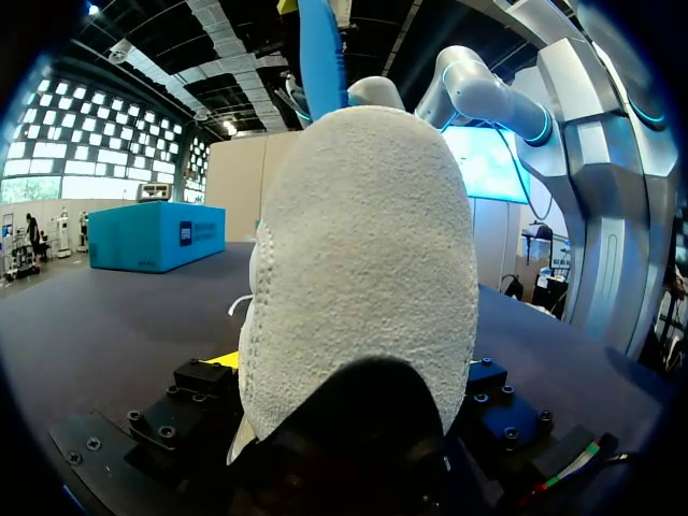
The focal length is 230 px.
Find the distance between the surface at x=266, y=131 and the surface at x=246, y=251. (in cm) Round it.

769

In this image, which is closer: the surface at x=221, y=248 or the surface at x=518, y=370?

surface at x=518, y=370

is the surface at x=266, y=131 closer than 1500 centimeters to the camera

Yes.

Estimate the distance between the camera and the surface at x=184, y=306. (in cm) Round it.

22

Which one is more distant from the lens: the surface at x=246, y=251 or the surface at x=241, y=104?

surface at x=241, y=104

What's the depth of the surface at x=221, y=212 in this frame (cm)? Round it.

64

